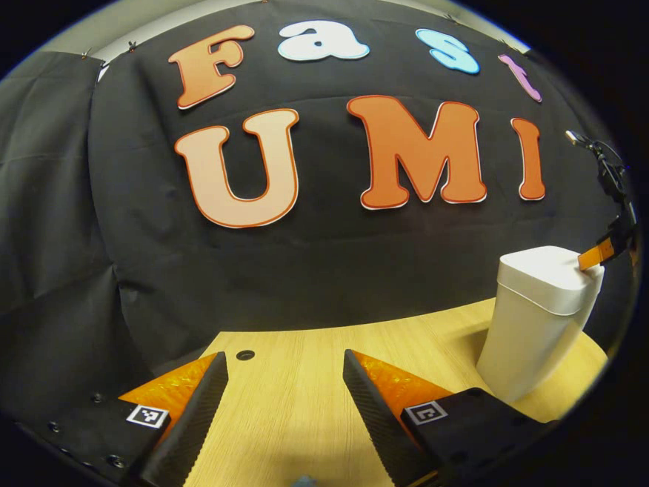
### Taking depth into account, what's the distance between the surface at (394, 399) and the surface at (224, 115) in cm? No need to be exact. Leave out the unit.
73

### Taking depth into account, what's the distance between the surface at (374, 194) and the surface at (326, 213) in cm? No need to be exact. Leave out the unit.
14

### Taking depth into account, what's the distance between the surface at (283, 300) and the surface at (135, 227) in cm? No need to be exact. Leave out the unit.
57

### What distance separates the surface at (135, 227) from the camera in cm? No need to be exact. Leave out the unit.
59

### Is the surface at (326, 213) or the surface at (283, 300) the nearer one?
surface at (326, 213)

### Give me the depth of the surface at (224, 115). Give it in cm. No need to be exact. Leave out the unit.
53

